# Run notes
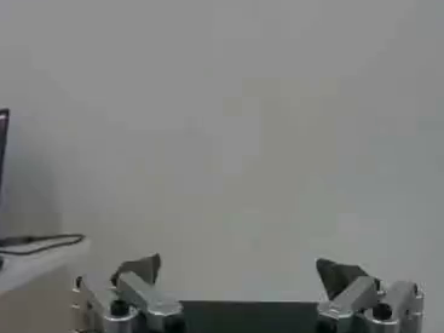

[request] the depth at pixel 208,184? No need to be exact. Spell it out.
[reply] seven hundred fifty-two millimetres
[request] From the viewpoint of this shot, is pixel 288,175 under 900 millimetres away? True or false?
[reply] true
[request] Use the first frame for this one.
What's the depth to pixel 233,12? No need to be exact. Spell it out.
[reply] seven hundred thirty-one millimetres
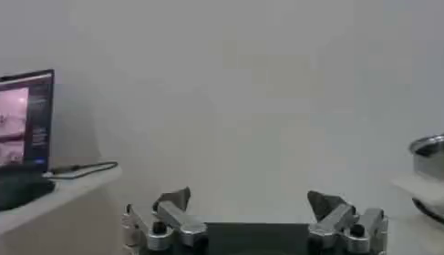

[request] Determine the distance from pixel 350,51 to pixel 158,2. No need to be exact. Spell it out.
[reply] four hundred eighty millimetres
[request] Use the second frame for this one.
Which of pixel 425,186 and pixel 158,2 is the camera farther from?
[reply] pixel 158,2
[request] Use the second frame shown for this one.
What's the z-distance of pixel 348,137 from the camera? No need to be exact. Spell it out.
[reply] six hundred eighty-one millimetres
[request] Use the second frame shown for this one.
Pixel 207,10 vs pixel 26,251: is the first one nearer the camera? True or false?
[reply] true
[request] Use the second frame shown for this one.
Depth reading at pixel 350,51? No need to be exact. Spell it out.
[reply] six hundred fifty-nine millimetres
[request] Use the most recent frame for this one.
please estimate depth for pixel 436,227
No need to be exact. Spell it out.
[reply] three hundred forty-one millimetres
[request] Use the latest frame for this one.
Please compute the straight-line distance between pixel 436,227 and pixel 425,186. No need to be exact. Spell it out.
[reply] fifty-seven millimetres
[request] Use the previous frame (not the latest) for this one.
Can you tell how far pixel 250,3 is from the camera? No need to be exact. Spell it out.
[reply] seven hundred twenty-four millimetres
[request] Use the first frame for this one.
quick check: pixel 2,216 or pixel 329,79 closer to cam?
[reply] pixel 329,79
